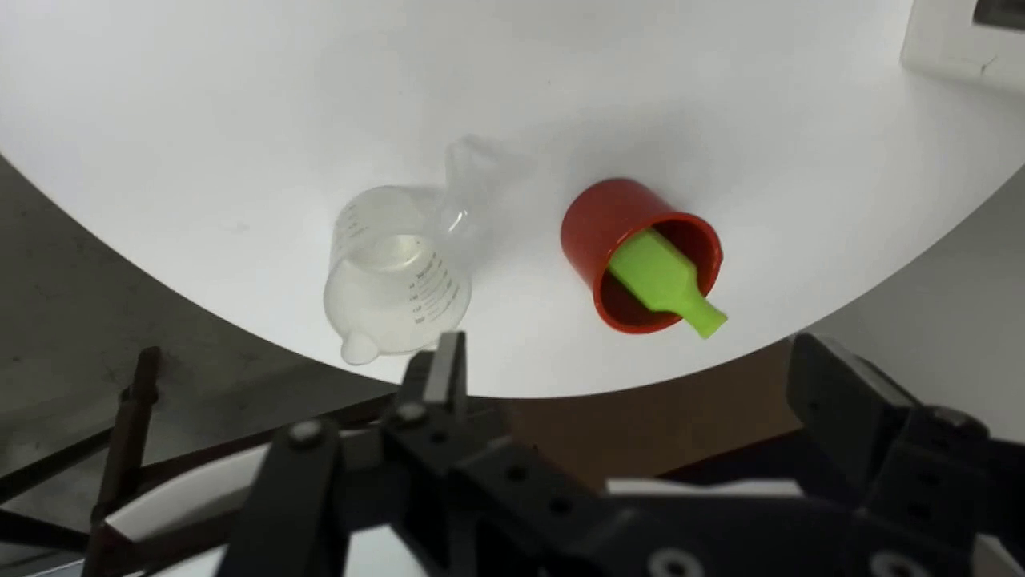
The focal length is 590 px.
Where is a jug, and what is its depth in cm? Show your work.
Pixel: (396, 289)
Endpoints: (333, 241), (467, 257)
Size in pixels = √((467 - 333)² + (257 - 241)²) = 135 px
True size ≈ 9.7 cm
Depth = focal length · true size / size in pixels = 590 · 9.7 / 135 = 42.4 cm
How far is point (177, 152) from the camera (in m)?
0.34
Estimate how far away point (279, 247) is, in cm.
38.9
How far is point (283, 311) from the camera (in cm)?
41.4
